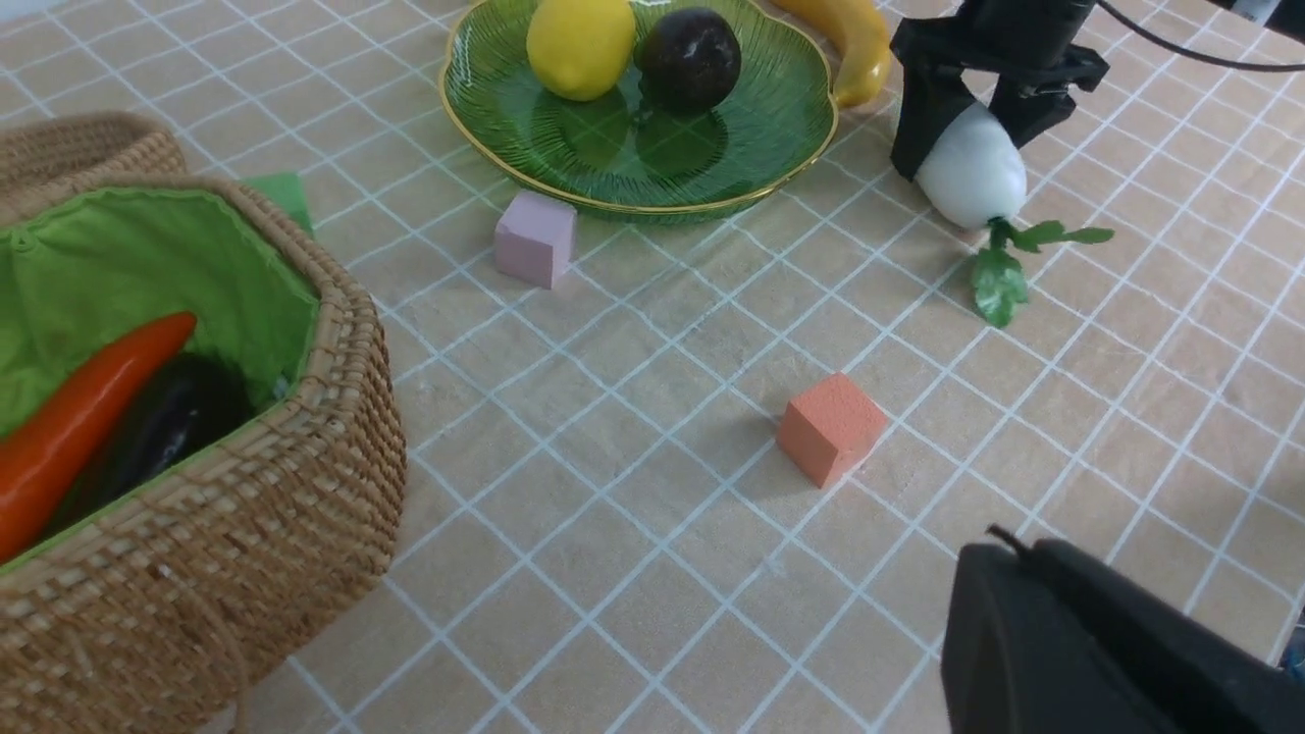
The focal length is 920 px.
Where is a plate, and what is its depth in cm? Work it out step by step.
Location: (664, 169)
Edge pixels: (447, 111), (836, 111)
Size in pixels = 836 - 447 = 389 px
True size ≈ 24.7 cm
Distance from the camera = focal length · true size / size in pixels = 920 · 24.7 / 389 = 58.4 cm
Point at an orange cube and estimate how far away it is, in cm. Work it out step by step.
Location: (831, 424)
Edge pixels: (793, 460), (864, 395)
Size in pixels = √((864 - 793)² + (460 - 395)²) = 96 px
True size ≈ 4.9 cm
Distance from the camera = focal length · true size / size in pixels = 920 · 4.9 / 96 = 47.0 cm
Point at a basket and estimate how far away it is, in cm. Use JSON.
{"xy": [160, 608], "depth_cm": 29.4}
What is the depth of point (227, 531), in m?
0.298
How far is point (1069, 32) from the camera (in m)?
0.514
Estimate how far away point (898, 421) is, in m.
0.499
